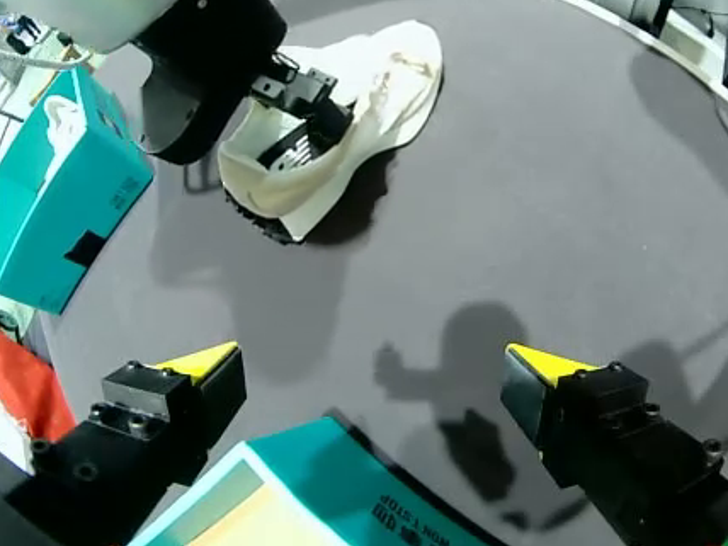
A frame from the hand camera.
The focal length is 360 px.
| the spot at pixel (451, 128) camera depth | 35.1cm. |
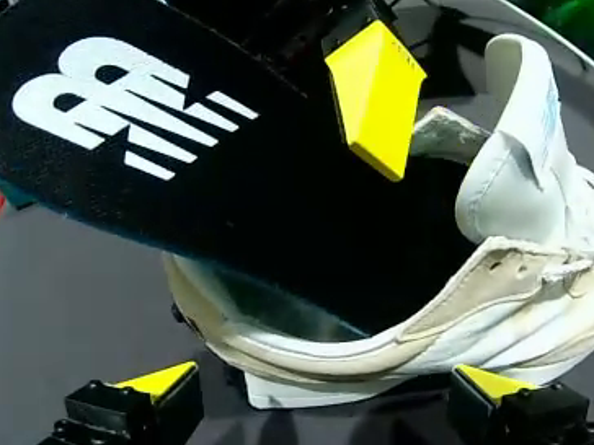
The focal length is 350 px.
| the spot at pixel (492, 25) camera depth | 47.6cm. |
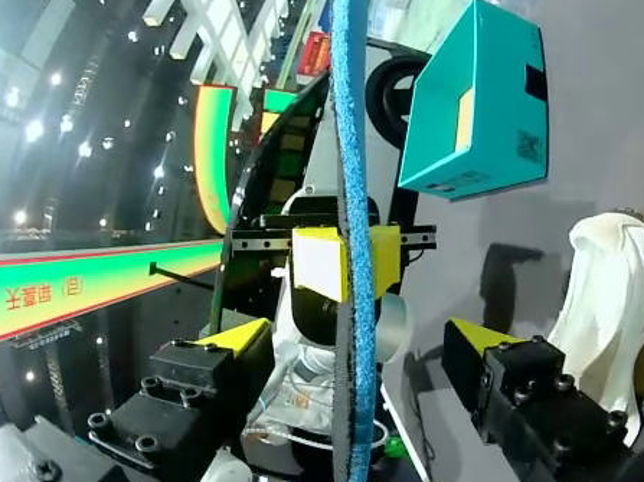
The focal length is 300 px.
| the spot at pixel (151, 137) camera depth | 563.3cm. |
